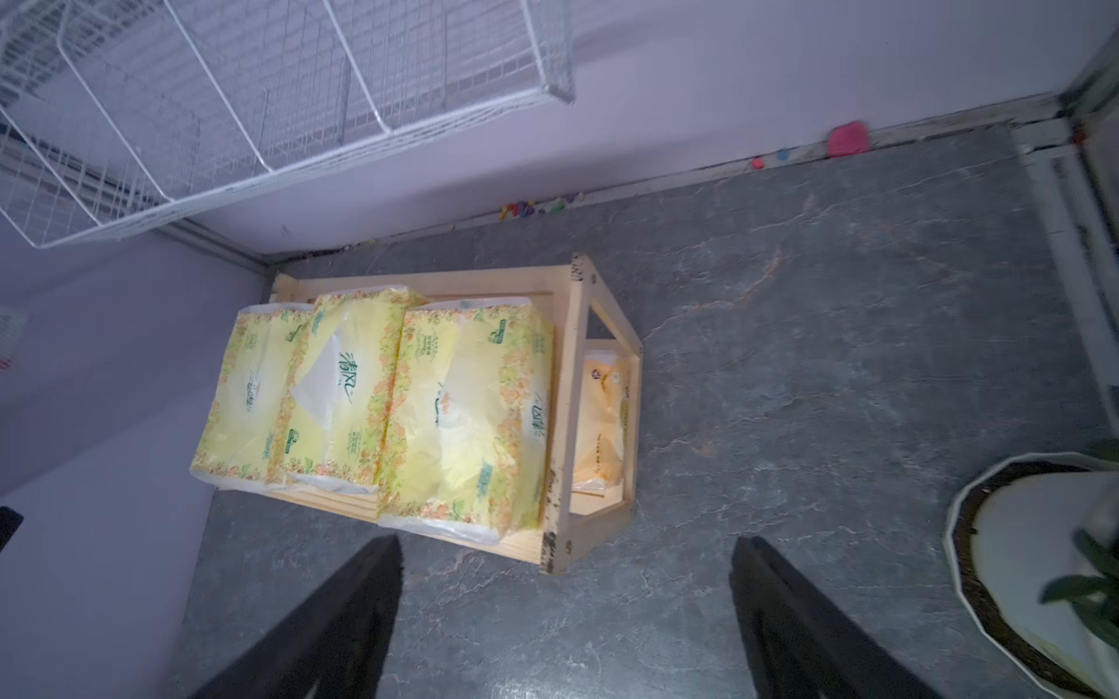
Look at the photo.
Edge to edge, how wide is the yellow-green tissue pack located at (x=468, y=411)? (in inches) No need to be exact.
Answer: 4 inches
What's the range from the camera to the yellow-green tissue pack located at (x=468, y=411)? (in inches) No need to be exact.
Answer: 9 inches
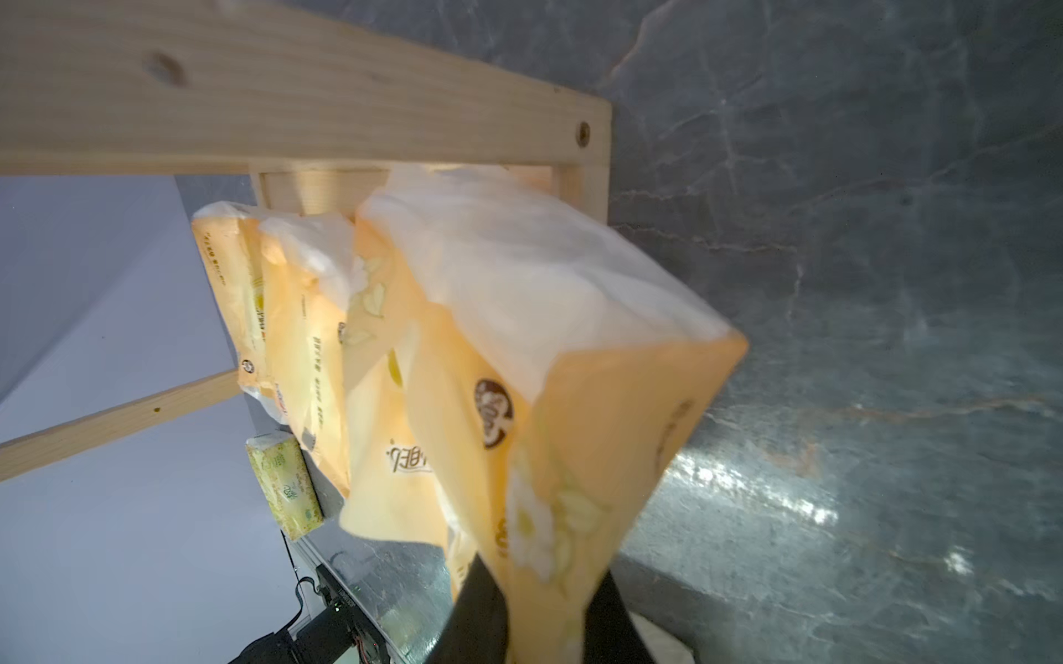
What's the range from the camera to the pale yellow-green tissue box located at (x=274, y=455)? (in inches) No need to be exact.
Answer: 19 inches
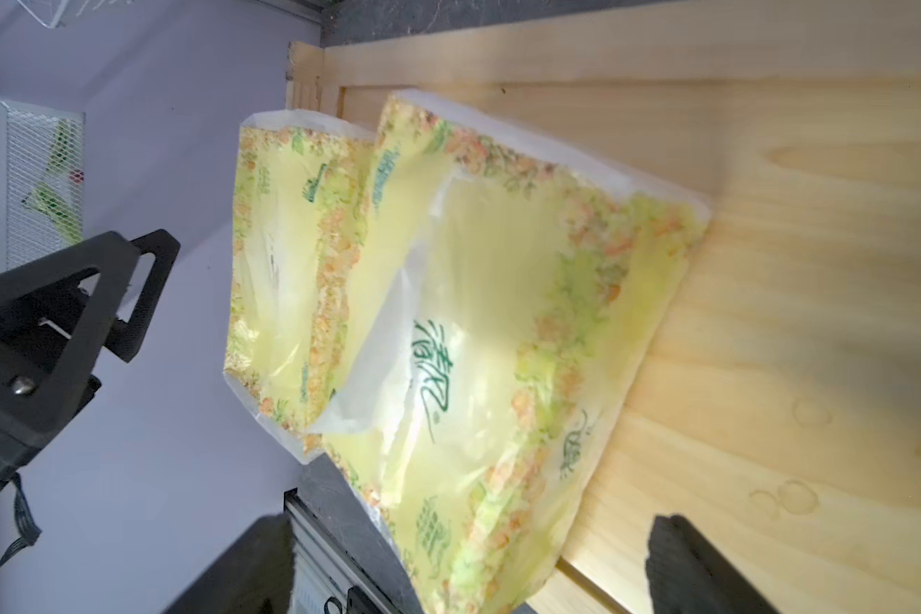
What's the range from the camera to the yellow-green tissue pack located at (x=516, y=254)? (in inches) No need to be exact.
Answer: 5 inches
